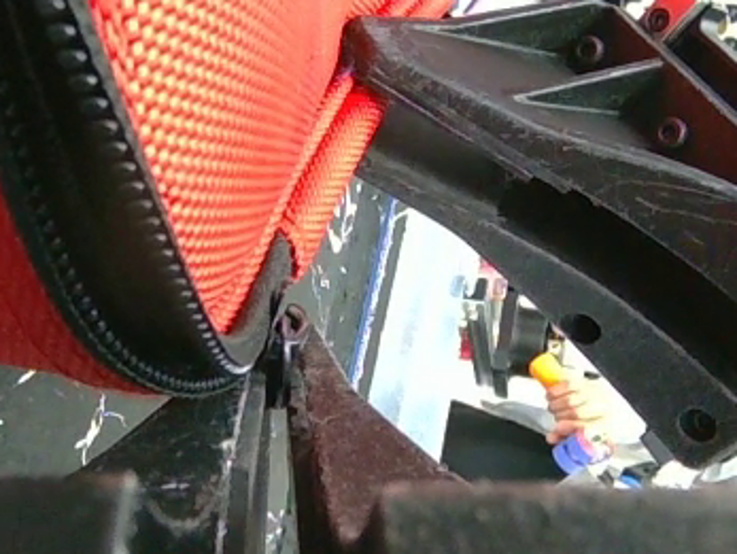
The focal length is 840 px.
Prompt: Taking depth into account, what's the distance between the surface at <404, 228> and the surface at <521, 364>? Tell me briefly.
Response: roughly 0.746 meters

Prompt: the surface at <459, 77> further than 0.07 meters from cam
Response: yes

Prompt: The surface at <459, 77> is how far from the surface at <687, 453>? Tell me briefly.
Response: I'd say 0.101 meters.

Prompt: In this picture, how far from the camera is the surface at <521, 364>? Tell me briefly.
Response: It's about 1.311 meters away.

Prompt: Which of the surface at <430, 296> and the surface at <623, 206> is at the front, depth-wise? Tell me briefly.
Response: The surface at <623, 206>, by the look of it.

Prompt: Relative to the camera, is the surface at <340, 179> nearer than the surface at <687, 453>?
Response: yes

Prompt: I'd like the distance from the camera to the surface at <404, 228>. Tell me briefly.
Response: About 0.613 meters.

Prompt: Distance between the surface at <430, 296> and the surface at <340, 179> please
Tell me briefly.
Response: Around 0.625 meters.

